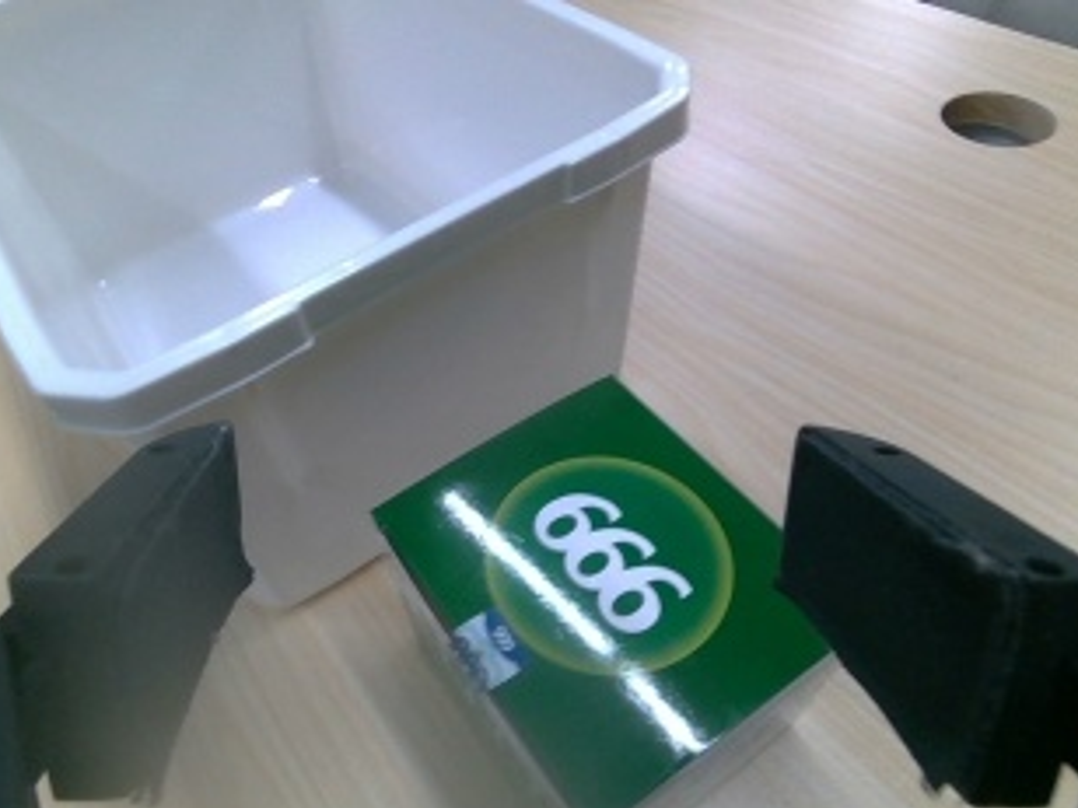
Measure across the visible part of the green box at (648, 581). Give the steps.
Real size ≈ 7.4 cm
Endpoints: (481, 691), (757, 511)
Apparent size = √((757 − 481)² + (691 − 511)²) = 330 px
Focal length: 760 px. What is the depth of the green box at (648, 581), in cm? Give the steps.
Distance = focal length × real size ÷ apparent size = 760 × 7.4 ÷ 330 = 17.0 cm
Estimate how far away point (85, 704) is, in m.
0.068
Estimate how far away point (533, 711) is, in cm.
15.1
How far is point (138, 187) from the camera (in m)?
0.350
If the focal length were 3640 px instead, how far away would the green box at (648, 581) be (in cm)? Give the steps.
Distance = focal length × real size ÷ apparent size = 3640 × 7.4 ÷ 330 = 81.6 cm
